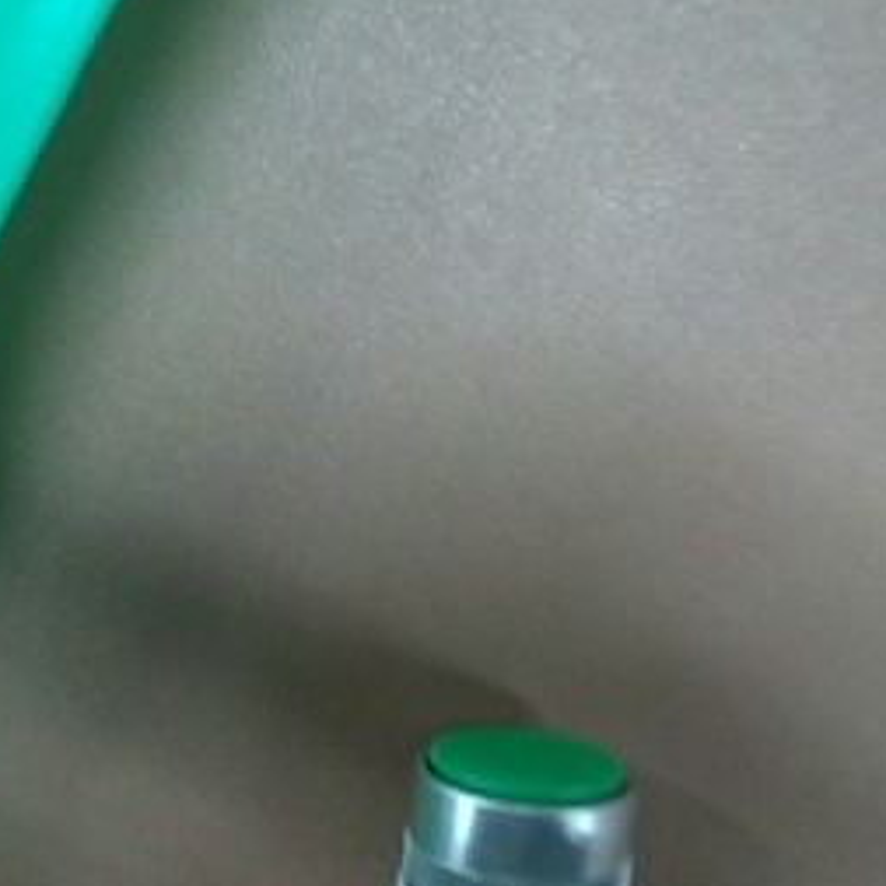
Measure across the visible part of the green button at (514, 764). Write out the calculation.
Real span ≈ 2.4 cm
Edge pixels: (428, 754), (630, 779)
Span in pixels = √((630 - 428)² + (779 - 754)²) = 204 px
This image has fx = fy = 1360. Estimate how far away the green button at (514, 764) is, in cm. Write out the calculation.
Depth = focal length × real span / span in pixels = 1360 × 2.4 / 204 = 16.0 cm
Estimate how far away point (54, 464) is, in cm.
17.2
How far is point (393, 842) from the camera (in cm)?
18.2
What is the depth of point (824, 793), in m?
0.181
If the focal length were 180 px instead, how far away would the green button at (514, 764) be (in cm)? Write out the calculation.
Depth = focal length × real span / span in pixels = 180 × 2.4 / 204 = 2.1 cm
